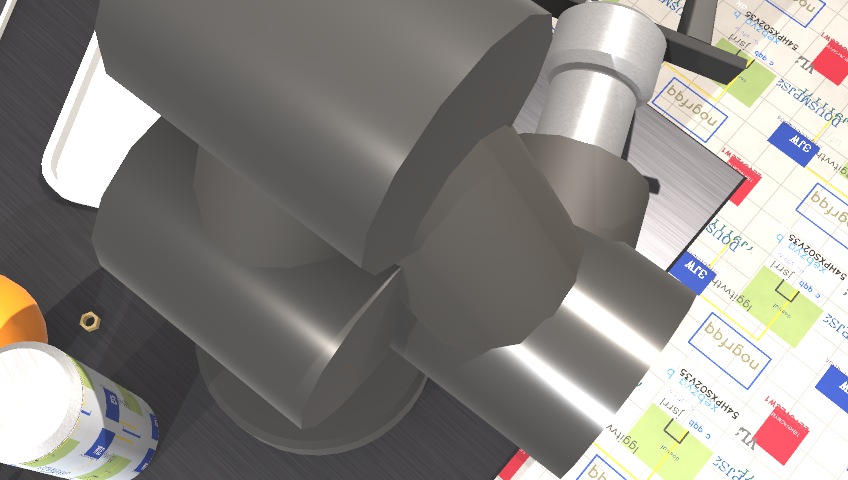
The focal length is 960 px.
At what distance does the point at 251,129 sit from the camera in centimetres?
28.2

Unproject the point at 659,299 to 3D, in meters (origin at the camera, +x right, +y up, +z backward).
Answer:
(0.096, -0.024, -0.389)

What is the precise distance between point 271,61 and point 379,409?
27.7 centimetres

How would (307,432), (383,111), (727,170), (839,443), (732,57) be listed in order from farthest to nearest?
(839,443) > (727,170) > (307,432) > (732,57) > (383,111)

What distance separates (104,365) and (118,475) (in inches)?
2.90

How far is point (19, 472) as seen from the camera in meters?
0.532

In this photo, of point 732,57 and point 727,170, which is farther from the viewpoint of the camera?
point 727,170

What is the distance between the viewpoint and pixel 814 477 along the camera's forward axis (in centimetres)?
113.9

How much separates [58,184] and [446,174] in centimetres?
34.5

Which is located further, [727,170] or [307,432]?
[727,170]

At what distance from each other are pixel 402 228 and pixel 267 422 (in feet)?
0.769

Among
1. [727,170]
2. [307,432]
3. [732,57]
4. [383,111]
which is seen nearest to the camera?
[383,111]

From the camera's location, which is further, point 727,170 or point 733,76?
point 727,170

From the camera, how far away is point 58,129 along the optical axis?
58.5 centimetres

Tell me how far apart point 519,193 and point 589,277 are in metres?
0.061

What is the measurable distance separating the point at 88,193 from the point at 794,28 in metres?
1.079

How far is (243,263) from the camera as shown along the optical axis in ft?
1.139

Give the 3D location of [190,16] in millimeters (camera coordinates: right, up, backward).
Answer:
(-68, 65, -277)

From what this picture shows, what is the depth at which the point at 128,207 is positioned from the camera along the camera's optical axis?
1.182 ft

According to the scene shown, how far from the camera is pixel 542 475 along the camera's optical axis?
3.738ft

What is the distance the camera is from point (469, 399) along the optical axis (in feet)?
1.346

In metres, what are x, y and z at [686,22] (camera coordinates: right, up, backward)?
(0.131, 0.109, -0.479)

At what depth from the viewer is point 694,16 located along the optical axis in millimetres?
475
